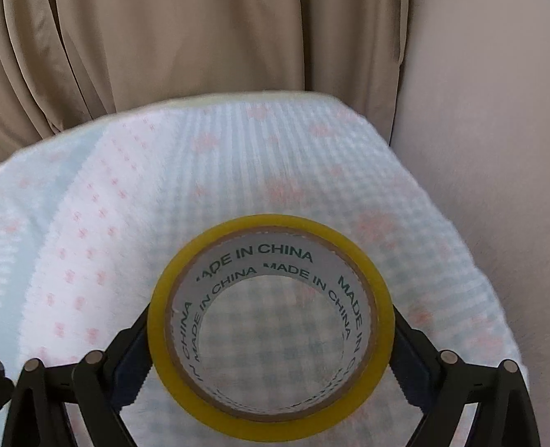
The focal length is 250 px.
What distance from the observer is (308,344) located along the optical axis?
0.545ft

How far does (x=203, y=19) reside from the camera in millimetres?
392

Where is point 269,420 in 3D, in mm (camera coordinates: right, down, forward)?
(-1, 64, 64)

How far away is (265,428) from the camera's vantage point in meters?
0.06

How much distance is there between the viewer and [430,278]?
0.642ft

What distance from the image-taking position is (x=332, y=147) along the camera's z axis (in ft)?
1.11

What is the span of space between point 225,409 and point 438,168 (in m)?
0.52

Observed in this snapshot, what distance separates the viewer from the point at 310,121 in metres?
0.39

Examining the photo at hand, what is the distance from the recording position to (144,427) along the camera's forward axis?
4.69 inches

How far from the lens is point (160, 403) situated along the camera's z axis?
13.3 centimetres

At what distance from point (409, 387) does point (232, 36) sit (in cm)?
61.5

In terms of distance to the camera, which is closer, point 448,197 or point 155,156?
point 155,156

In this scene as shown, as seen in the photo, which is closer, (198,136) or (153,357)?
(153,357)

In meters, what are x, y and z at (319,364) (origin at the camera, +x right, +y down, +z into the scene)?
(0.032, 0.099, 0.156)

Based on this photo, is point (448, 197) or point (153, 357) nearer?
point (153, 357)

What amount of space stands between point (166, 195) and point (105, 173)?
138 millimetres

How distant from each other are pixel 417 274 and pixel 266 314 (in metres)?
0.14

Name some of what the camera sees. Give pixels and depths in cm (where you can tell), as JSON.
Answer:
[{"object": "plain beige wall", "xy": [495, 116]}, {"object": "white inner core", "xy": [271, 326], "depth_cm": 17.6}]
